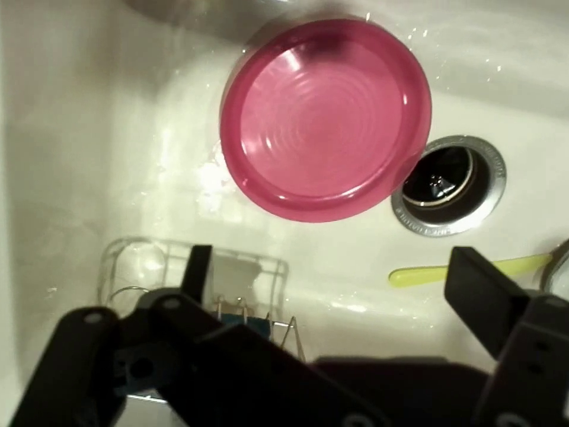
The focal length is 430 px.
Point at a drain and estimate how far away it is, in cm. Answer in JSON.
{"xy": [446, 197], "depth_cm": 45.5}
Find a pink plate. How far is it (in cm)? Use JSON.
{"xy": [328, 105], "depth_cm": 39.0}
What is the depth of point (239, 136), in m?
0.401
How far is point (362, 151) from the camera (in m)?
0.412
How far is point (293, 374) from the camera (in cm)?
8.2
